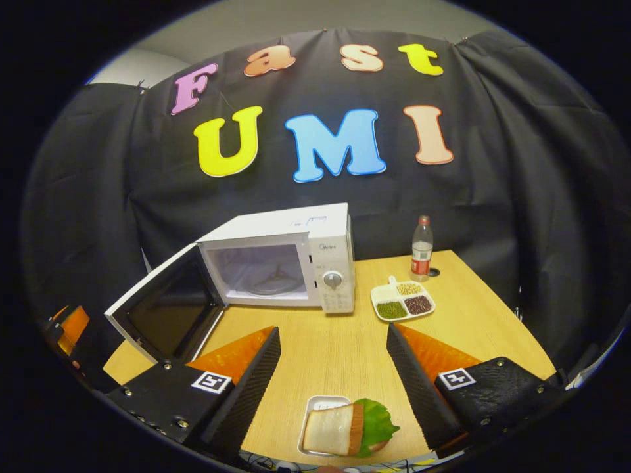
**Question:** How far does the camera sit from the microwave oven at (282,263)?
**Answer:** 0.630 m

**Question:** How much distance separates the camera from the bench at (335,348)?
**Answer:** 0.394 m

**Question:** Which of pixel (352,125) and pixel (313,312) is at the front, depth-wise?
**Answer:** pixel (313,312)

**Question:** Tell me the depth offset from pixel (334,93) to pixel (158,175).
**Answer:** 0.125 m

